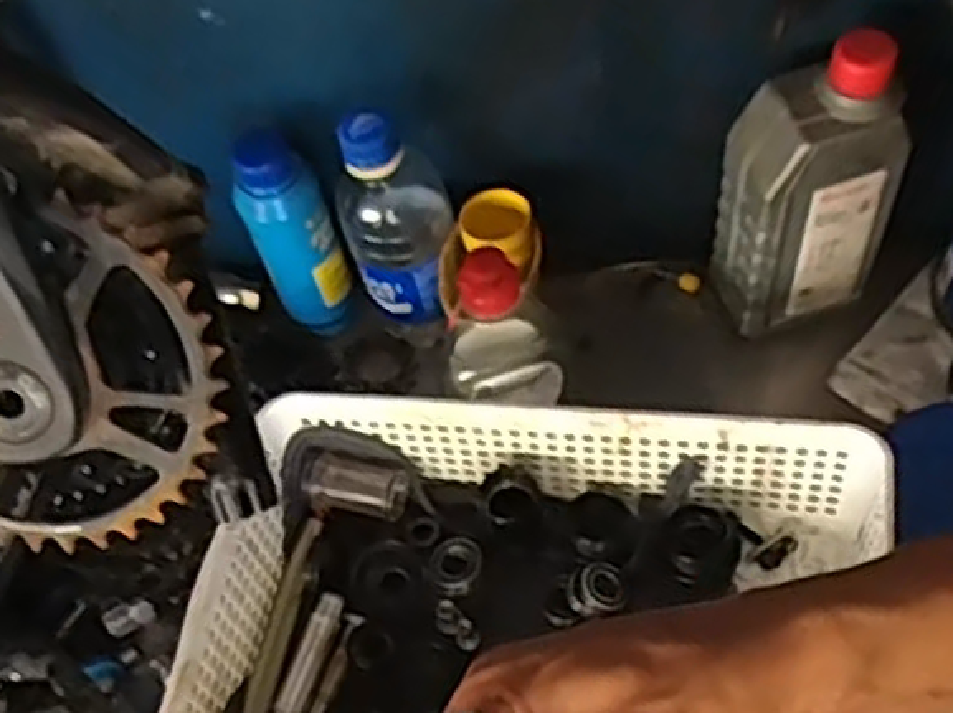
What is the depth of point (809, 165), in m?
0.586
